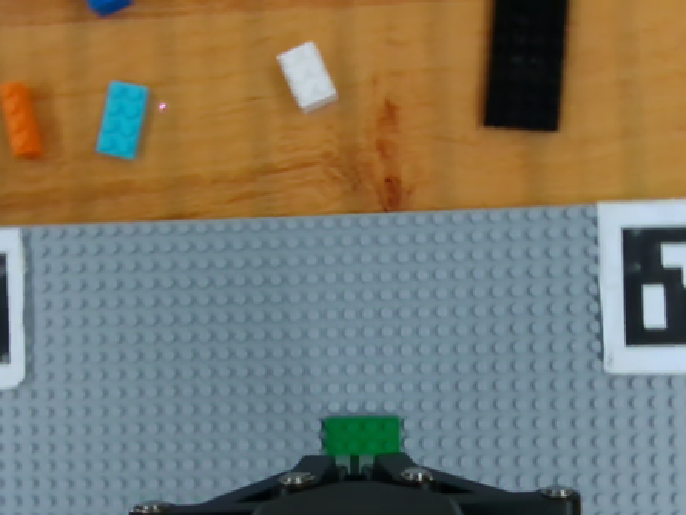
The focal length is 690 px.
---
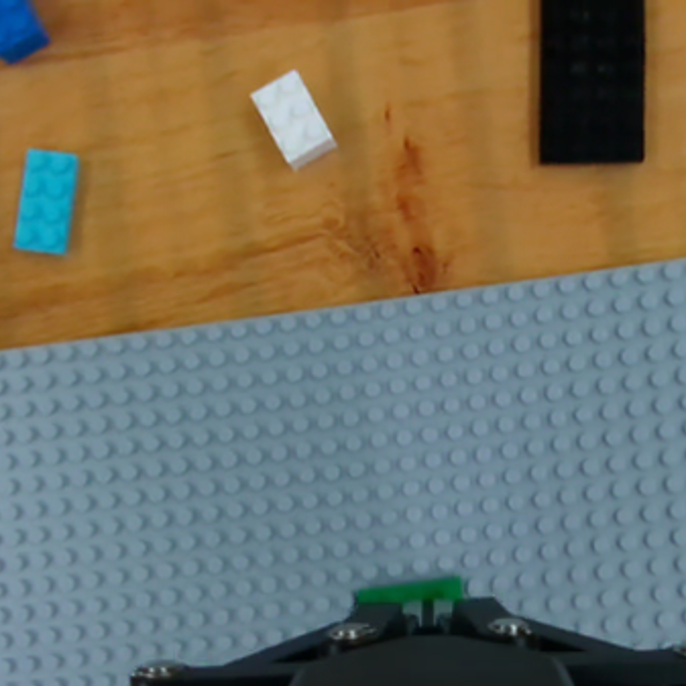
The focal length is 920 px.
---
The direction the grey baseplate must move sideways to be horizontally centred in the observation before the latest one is right.
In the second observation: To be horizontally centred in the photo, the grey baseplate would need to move right.
